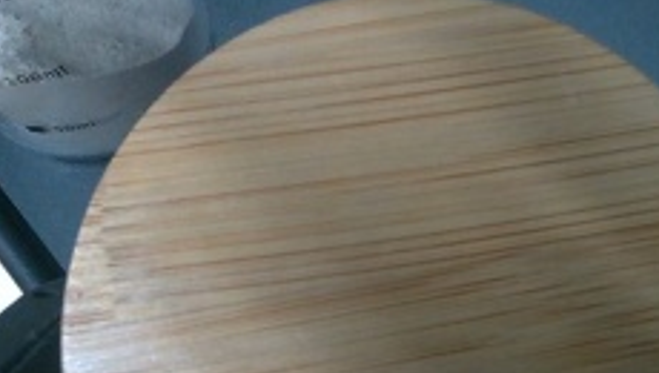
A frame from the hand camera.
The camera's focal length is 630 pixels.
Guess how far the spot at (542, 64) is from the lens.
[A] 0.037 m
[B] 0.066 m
[B]
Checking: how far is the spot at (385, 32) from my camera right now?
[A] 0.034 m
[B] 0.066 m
[B]
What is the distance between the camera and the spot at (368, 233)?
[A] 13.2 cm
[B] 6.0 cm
[B]
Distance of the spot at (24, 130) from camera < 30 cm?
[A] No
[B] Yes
[B]
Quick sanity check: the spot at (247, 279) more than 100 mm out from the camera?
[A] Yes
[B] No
[B]
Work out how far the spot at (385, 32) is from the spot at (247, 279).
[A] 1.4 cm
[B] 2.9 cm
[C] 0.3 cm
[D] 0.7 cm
[B]
